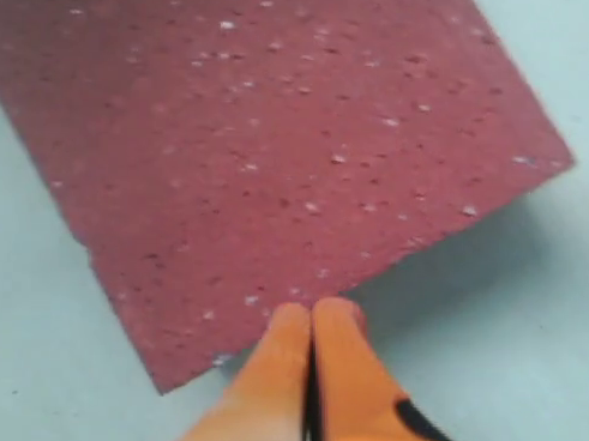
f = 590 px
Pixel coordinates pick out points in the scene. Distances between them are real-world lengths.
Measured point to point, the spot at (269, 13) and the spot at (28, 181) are 11 cm apart.
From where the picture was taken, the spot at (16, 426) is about 20 cm away.
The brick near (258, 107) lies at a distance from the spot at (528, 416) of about 13 cm.
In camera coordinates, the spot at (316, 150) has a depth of 15 cm.
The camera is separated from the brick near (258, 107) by 15 cm.
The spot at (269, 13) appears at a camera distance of 15 cm.
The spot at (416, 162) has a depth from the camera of 14 cm.
